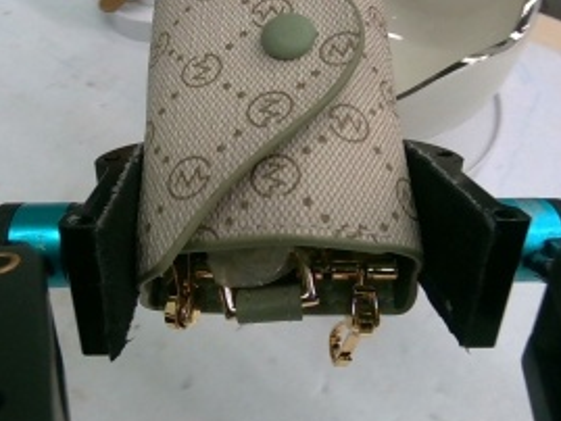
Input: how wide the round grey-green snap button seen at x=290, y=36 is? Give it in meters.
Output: roughly 0.011 m
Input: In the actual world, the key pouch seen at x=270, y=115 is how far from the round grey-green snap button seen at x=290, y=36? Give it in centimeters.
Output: roughly 1.8 cm
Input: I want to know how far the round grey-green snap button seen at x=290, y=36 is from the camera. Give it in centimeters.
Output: roughly 9.0 cm
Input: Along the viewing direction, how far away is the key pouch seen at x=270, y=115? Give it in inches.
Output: roughly 3.4 in
